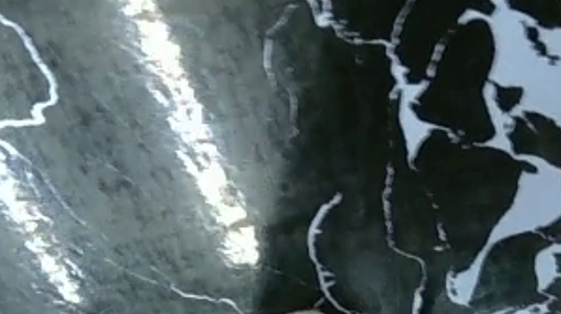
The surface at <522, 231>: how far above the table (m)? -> 0.000
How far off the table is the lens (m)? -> 0.111
